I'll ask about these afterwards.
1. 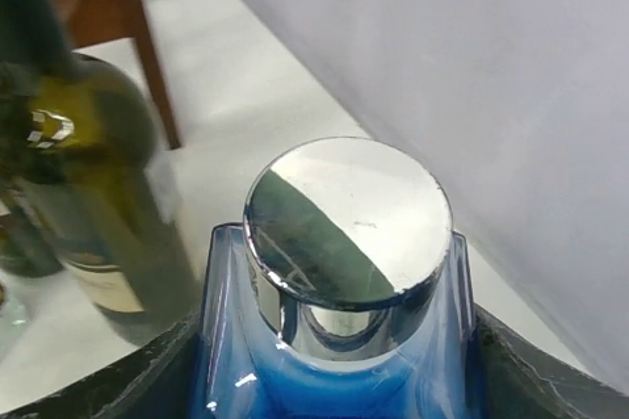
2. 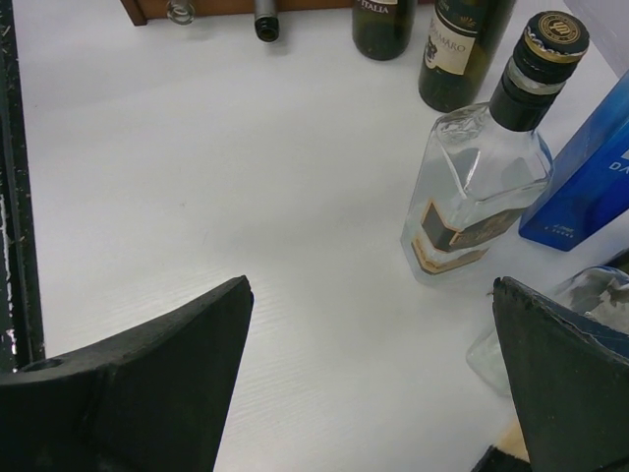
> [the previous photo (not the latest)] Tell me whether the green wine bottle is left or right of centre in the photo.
left
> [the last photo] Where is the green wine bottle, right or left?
right
